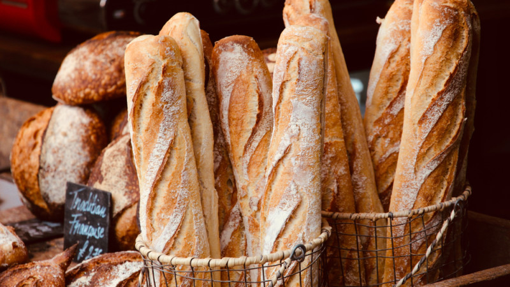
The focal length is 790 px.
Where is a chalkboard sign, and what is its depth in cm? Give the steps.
Pixel: (87, 220)
Endpoints: (85, 185), (88, 258)
Size in pixels = sqrt((88 - 85)^2 + (258 - 185)^2) = 73 px
True size ≈ 10.5 cm
Depth = focal length * true size / size in pixels = 790 * 10.5 / 73 = 113.6 cm
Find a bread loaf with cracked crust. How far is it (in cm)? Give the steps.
Pixel: (197, 117)
Endpoints: (182, 12), (218, 257)
Size in pixels = sqrt((218 - 182)^2 + (257 - 12)^2) = 248 px
True size ≈ 28.9 cm
Depth = focal length * true size / size in pixels = 790 * 28.9 / 248 = 92.1 cm
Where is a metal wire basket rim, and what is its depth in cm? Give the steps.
Pixel: (228, 260)
Endpoints: (142, 254), (327, 237)
Size in pixels = sqrt((327 - 142)^2 + (254 - 237)^2) = 186 px
True size ≈ 19.7 cm
Depth = focal length * true size / size in pixels = 790 * 19.7 / 186 = 83.7 cm
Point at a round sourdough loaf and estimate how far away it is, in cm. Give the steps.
Pixel: (55, 157)
Endpoints: (29, 208), (80, 107)
Size in pixels = sqrt((80 - 29)^2 + (208 - 107)^2) = 113 px
True size ≈ 17.9 cm
Depth = focal length * true size / size in pixels = 790 * 17.9 / 113 = 125.1 cm
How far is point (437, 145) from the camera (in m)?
0.935
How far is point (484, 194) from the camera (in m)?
1.483
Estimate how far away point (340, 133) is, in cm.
96.3
